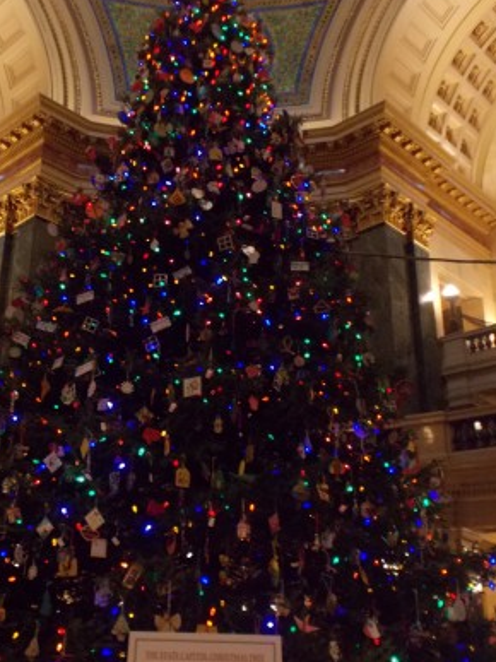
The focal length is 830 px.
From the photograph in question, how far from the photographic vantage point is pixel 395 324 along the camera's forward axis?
49.2 ft

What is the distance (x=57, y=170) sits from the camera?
16202 mm

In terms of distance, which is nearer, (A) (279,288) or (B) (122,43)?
(A) (279,288)

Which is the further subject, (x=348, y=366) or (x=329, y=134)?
(x=329, y=134)

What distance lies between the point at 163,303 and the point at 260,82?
2.42 metres

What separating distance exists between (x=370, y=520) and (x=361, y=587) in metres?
0.44

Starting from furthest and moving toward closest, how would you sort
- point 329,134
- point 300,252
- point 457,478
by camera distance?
point 329,134
point 457,478
point 300,252

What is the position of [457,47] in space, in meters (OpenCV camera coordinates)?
(4.72, -6.41, 18.76)

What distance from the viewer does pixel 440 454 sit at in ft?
42.9

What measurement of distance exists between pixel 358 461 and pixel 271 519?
2.71 feet

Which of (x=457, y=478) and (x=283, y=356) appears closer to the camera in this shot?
(x=283, y=356)

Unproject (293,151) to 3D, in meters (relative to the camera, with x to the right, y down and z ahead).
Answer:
(0.39, -1.56, 7.17)

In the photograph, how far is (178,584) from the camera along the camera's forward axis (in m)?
5.31

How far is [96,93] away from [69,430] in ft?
42.7

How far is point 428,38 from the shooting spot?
18.4 metres

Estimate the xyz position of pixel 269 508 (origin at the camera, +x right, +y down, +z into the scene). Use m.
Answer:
(0.14, 1.21, 5.68)

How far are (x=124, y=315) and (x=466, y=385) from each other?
10.2 m

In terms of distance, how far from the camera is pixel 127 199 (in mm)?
6780

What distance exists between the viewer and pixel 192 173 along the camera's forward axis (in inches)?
263

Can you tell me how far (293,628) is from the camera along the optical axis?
5.40 metres

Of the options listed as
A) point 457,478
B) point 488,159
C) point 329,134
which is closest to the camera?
point 457,478

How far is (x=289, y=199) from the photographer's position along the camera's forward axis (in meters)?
6.78

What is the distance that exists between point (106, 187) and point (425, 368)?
374 inches
